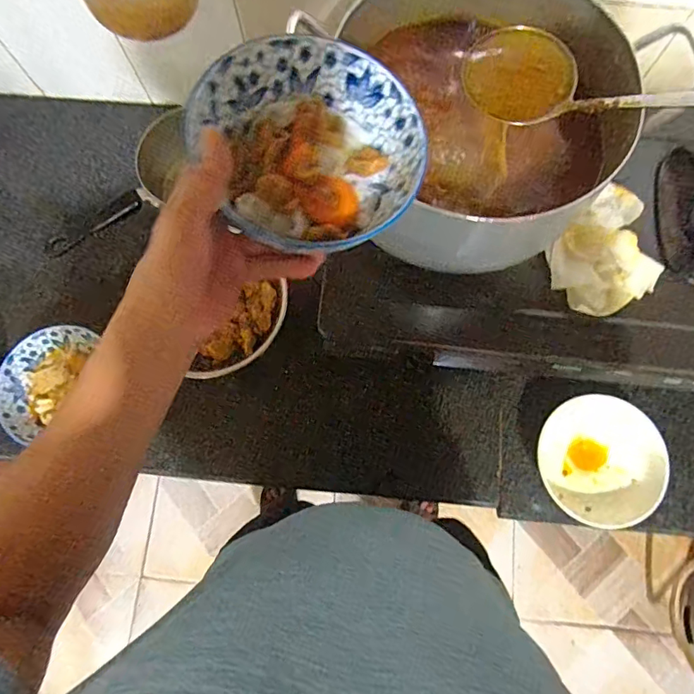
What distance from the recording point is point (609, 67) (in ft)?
1.728

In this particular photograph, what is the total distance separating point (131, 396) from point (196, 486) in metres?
1.076

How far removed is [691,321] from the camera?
0.649m

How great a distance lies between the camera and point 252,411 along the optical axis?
70.6cm

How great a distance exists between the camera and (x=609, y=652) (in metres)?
1.165

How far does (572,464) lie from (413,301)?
323 mm

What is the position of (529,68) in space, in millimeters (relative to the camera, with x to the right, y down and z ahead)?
(159, -243, 421)

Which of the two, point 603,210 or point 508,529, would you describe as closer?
point 603,210

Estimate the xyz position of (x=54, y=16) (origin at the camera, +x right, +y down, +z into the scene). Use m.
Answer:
(-0.463, -0.524, 0.764)

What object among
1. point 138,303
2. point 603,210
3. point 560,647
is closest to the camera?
point 138,303

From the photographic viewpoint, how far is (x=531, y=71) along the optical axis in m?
0.422

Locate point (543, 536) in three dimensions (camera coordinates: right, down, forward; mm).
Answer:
(541, 522, 1325)

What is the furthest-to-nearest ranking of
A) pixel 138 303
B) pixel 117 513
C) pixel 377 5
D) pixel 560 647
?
pixel 560 647, pixel 377 5, pixel 117 513, pixel 138 303

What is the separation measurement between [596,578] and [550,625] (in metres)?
0.171

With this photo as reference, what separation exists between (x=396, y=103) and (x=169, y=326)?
0.791 ft

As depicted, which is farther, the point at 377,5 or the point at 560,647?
the point at 560,647

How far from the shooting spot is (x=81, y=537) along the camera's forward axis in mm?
335

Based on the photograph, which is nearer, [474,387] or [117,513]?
[117,513]

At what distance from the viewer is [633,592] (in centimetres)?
124.4

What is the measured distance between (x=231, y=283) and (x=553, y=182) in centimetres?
43.8

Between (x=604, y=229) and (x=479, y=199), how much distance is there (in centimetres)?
19.2

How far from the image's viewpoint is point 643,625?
122.3 cm

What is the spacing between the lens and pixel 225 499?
1.318m
